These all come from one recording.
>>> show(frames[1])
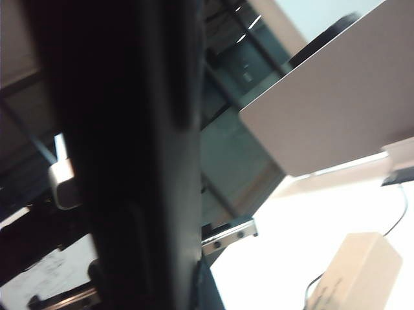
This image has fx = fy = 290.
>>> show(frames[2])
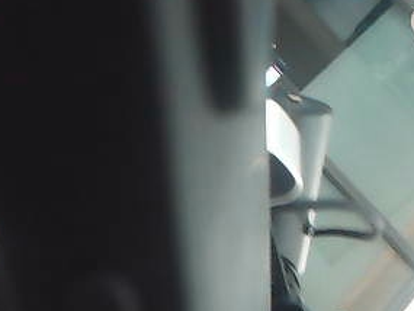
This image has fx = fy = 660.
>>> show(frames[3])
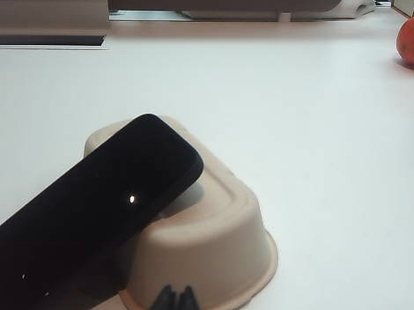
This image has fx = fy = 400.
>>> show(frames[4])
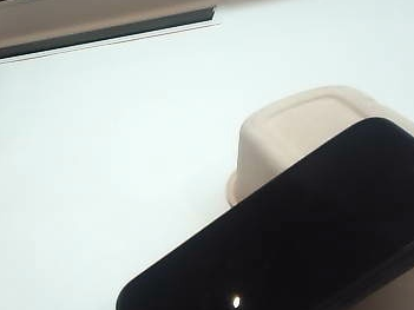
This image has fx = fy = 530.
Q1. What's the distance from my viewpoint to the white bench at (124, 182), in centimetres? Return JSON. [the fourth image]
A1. {"estimate_cm": 40.9}

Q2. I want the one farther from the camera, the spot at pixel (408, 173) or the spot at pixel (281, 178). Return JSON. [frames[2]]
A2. {"estimate": "spot at pixel (408, 173)"}

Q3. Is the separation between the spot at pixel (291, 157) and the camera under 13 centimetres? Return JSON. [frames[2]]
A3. {"estimate": false}

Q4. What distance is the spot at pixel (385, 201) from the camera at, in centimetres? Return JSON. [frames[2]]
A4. {"estimate_cm": 375.5}

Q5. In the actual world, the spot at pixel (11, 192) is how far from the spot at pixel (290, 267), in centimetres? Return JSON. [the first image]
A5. {"estimate_cm": 325.6}

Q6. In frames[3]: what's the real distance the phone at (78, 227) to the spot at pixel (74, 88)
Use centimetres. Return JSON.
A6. {"estimate_cm": 31.2}

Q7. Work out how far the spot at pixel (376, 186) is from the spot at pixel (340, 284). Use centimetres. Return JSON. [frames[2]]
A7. {"estimate_cm": 61.6}

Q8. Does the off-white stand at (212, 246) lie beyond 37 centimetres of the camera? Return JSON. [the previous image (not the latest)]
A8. {"estimate": false}

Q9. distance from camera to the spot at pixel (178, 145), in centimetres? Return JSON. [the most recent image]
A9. {"estimate_cm": 43.7}

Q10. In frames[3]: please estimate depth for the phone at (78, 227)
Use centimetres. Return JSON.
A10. {"estimate_cm": 24.6}

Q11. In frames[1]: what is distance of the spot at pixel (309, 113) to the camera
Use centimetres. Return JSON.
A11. {"estimate_cm": 88.0}

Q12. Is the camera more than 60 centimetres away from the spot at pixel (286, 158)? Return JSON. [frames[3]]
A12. {"estimate": false}

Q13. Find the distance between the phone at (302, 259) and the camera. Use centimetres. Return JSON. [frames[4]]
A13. {"estimate_cm": 23.2}

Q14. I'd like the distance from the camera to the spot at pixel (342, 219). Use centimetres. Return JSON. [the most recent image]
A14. {"estimate_cm": 23.4}

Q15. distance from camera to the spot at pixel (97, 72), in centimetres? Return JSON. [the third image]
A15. {"estimate_cm": 56.0}

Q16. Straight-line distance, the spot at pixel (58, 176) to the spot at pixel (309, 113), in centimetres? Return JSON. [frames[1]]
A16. {"estimate_cm": 81.2}

